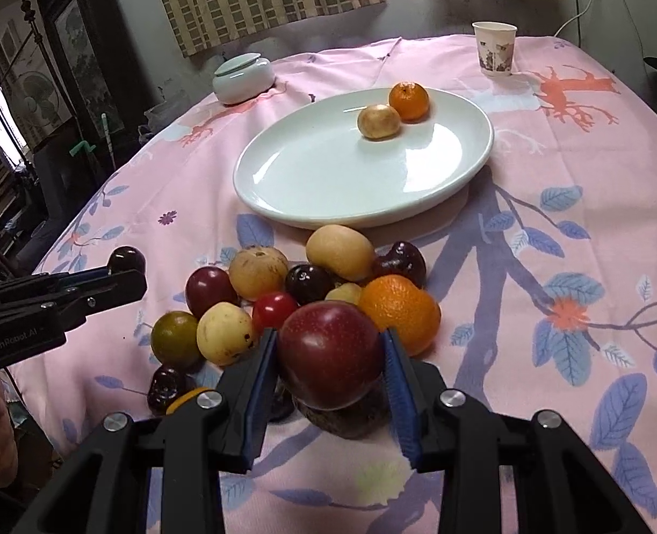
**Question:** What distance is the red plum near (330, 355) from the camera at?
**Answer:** 10.3 centimetres

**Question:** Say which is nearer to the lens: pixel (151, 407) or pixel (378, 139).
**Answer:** pixel (151, 407)

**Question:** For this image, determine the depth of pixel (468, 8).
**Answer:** 81.2 centimetres

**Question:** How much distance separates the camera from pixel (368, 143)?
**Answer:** 33.6 centimetres

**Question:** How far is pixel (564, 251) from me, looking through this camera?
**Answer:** 18.5 centimetres

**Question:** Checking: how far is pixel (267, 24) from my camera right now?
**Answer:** 104.2 centimetres

